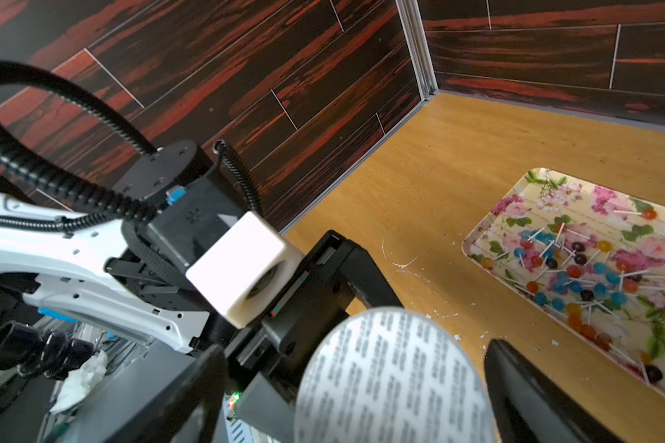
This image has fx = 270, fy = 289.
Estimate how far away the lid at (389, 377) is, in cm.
7.6
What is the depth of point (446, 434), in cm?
7.0
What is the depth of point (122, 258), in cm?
24.5
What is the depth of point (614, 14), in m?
0.420
